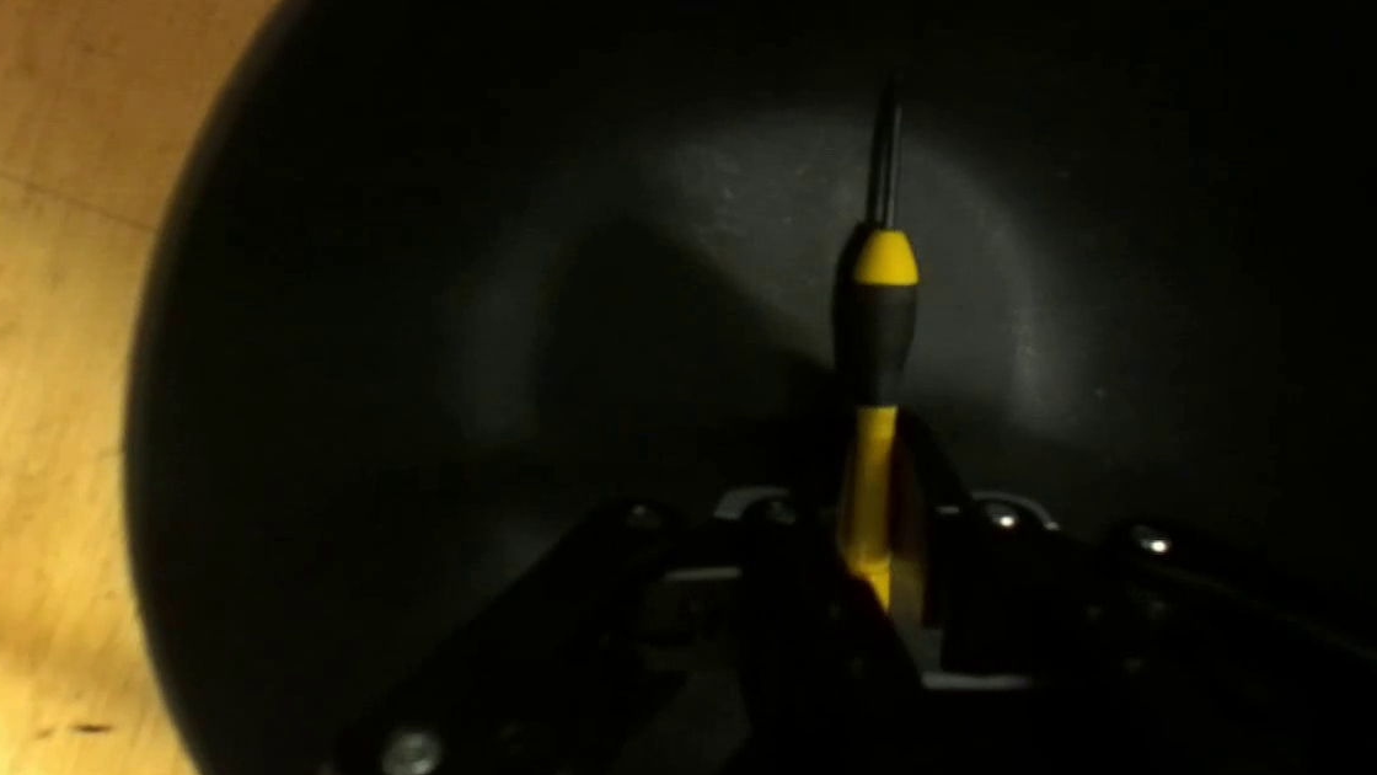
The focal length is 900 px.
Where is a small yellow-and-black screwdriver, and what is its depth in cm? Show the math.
Location: (874, 309)
Endpoints: (837, 339), (909, 346)
Apparent span = √((909 - 837)² + (346 - 339)²) = 72 px
Physical span ≈ 1.3 cm
Depth = focal length × physical span / apparent span = 900 × 1.3 / 72 = 16.2 cm
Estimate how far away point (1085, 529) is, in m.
0.171
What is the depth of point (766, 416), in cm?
16.8
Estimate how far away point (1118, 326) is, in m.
0.165
